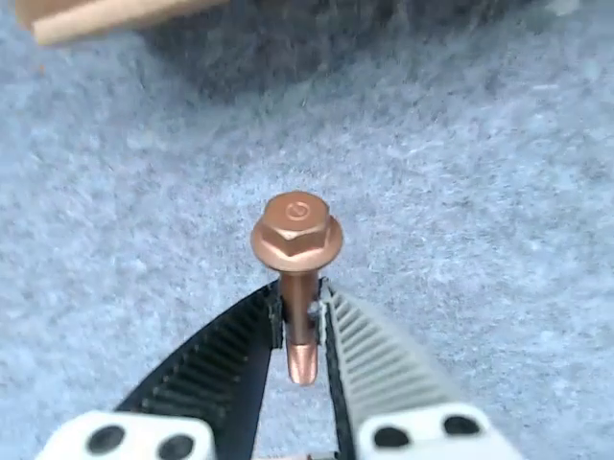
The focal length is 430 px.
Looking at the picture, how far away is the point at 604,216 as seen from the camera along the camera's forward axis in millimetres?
158

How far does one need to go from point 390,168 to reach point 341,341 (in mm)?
72

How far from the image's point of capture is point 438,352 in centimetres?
19.3

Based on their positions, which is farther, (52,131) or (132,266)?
(132,266)

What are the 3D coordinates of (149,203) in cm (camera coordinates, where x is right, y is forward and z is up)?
(-6.0, 16.4, 1.0)

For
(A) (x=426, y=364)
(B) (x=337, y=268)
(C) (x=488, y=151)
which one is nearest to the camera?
(A) (x=426, y=364)

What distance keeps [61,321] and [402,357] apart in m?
0.164

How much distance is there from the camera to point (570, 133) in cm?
14.4

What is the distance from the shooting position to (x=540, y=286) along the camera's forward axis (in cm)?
17.4

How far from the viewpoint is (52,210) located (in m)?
0.167

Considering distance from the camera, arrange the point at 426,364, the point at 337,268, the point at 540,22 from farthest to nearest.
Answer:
1. the point at 337,268
2. the point at 540,22
3. the point at 426,364

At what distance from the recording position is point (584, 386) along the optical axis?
0.651 ft

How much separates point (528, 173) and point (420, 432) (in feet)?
0.366

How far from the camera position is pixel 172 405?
0.083m

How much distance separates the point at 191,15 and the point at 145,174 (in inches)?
2.26

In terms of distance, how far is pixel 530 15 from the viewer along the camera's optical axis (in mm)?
127

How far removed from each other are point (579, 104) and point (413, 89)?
2.12 inches

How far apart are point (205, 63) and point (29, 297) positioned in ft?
0.428

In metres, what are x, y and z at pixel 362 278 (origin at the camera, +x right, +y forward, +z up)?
(0.023, 0.176, -0.019)

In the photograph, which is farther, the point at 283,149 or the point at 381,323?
the point at 283,149

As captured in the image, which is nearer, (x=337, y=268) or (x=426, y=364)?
(x=426, y=364)

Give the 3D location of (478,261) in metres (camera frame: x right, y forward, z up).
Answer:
(0.067, 0.170, -0.012)

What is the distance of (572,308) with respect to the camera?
0.178 metres
